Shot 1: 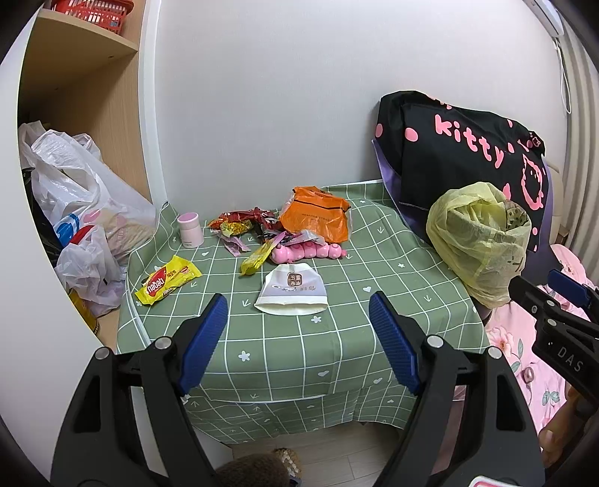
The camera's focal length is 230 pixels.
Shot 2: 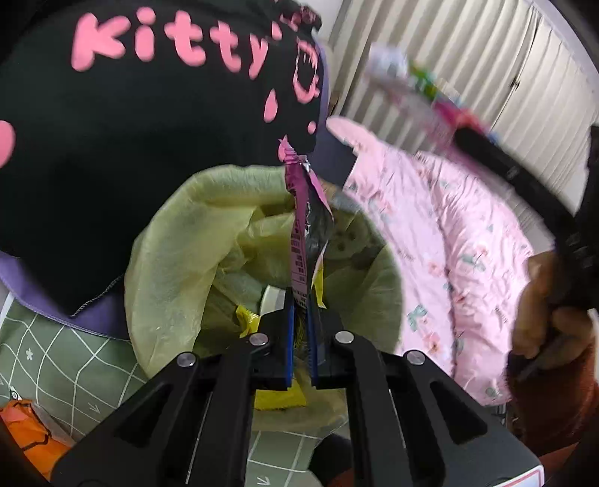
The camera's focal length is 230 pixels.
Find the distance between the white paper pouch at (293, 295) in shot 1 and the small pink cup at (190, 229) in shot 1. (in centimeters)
28.0

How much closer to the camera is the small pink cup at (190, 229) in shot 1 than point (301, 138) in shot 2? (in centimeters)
19.6

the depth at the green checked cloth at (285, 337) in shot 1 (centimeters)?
27.5

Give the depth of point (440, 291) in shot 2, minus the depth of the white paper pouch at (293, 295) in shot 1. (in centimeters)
37.4

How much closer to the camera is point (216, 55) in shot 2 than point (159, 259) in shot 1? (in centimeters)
22.7

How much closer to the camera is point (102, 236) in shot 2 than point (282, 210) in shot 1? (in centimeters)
32.1

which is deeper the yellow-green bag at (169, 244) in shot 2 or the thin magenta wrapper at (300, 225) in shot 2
yellow-green bag

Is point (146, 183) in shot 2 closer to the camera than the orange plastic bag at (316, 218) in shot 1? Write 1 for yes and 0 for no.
1

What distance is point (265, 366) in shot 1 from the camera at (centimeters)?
25.1

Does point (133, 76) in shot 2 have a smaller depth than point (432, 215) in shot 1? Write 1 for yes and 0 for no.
1

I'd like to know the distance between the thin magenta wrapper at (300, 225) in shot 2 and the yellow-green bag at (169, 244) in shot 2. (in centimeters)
10.4

